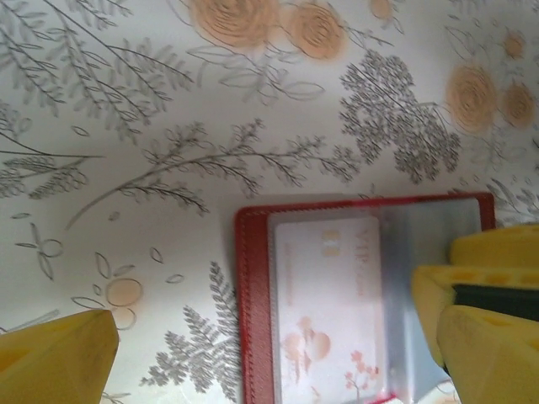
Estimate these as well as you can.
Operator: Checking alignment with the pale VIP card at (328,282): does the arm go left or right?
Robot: Right
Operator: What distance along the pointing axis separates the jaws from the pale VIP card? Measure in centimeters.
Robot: 4.9 cm
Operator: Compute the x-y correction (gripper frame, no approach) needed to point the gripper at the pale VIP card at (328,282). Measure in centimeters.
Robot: Right: 2.4 cm, then down: 2.6 cm
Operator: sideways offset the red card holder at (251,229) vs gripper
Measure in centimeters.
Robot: Left: 1.1 cm
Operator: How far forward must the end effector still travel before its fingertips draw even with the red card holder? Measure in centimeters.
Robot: 5.0 cm
